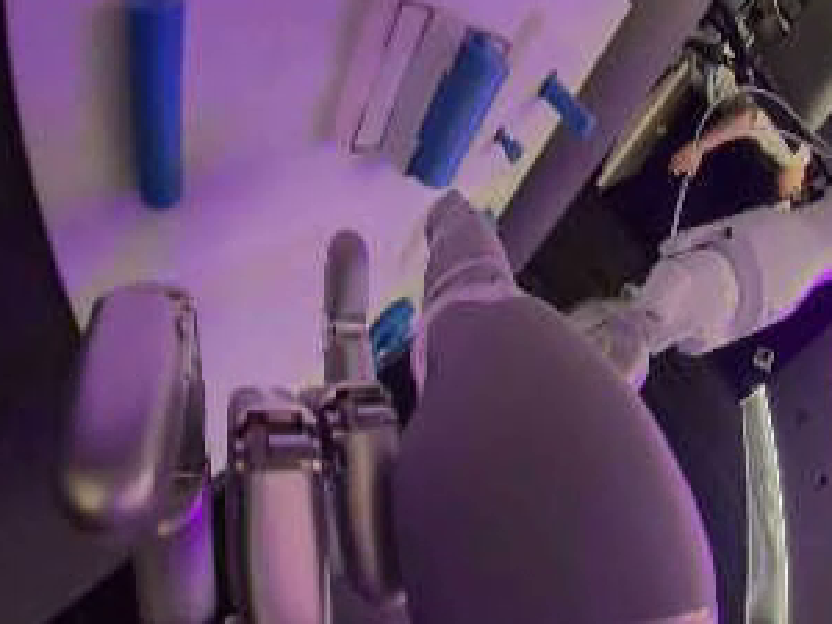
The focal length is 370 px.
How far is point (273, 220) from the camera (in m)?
0.156
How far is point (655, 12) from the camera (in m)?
0.294
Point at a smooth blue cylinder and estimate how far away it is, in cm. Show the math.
Location: (467, 90)
Endpoints: (422, 179), (492, 41)
Span in the image = √((492 − 422)² + (179 − 41)²) = 155 px
True span ≈ 6.1 cm
Depth = focal length × true span ÷ span in the image = 370 × 6.1 ÷ 155 = 14.6 cm
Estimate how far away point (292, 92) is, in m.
0.117
